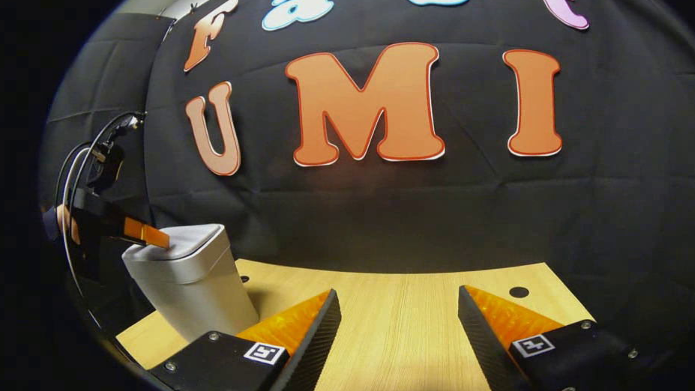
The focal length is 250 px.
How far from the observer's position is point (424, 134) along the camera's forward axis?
0.510m

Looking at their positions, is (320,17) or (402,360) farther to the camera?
(320,17)

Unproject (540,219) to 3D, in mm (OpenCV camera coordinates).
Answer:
(515, 82, 493)

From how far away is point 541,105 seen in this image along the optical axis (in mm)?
403

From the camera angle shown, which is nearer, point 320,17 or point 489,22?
point 489,22

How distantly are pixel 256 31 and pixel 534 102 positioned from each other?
2.754 ft

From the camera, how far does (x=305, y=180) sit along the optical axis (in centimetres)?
62.8

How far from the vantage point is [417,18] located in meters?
0.426

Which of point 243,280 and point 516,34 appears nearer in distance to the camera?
point 516,34

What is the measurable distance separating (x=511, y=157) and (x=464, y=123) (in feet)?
0.499

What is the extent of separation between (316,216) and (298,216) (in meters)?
0.057

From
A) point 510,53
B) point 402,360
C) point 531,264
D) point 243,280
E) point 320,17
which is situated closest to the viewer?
point 402,360

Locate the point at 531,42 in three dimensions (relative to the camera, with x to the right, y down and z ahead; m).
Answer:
(0.449, -0.455, 0.351)

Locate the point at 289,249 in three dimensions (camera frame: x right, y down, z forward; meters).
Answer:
(-0.186, 0.192, 0.725)

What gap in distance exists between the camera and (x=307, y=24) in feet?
1.660

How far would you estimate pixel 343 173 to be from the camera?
23.34 inches

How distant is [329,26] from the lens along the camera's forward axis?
49.2 cm

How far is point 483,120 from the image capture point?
46.4 centimetres

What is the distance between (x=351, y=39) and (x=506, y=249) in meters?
0.769

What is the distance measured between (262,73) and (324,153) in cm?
33.8

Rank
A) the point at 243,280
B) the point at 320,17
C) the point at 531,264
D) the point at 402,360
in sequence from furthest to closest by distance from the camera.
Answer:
the point at 243,280 > the point at 531,264 > the point at 320,17 > the point at 402,360

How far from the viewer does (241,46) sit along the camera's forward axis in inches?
22.45

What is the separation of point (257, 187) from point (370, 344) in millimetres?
550
